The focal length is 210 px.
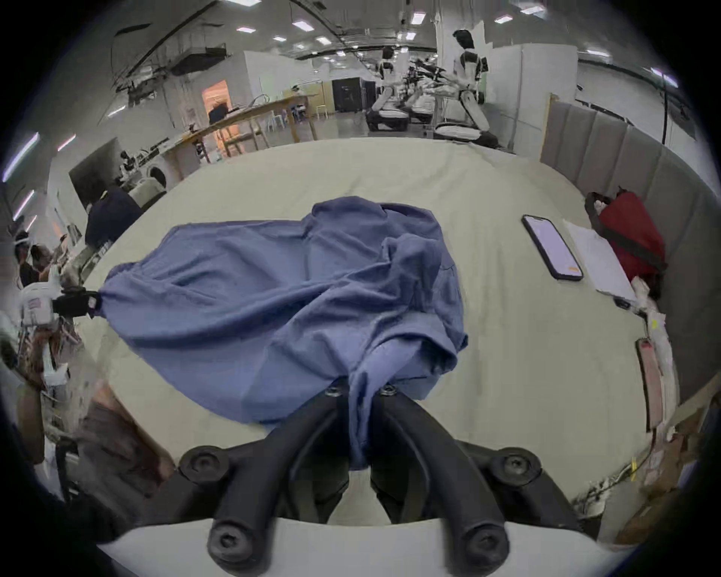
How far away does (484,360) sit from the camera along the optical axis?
7.12 inches

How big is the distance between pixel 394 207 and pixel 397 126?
3577mm

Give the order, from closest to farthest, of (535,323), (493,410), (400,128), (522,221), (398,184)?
(493,410) → (535,323) → (522,221) → (398,184) → (400,128)

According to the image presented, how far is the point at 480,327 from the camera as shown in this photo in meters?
0.205

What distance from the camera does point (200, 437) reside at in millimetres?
140

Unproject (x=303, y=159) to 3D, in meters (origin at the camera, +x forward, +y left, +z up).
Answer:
(0.644, 0.200, 0.457)

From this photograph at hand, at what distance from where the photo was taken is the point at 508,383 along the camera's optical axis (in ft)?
0.534

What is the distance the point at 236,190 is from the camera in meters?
0.528

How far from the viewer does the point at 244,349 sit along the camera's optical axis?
7.51 inches

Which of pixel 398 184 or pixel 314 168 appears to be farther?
pixel 314 168

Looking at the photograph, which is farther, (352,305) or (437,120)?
(437,120)

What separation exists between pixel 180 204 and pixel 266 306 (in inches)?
30.68

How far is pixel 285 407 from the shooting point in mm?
134

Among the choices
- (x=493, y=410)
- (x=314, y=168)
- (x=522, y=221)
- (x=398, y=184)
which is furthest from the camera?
(x=314, y=168)

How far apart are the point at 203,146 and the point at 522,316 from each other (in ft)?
11.154

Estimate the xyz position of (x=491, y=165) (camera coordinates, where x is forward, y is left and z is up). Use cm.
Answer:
(53.7, -42.9, 40.5)

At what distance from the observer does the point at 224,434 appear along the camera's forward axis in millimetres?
147

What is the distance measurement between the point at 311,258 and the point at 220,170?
97.5cm

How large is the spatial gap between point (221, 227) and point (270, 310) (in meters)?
0.299

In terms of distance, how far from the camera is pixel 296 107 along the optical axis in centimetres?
472.3

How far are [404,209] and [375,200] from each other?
94mm

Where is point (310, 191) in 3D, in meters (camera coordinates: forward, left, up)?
(0.435, 0.112, 0.216)

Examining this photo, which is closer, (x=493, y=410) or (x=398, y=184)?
(x=493, y=410)
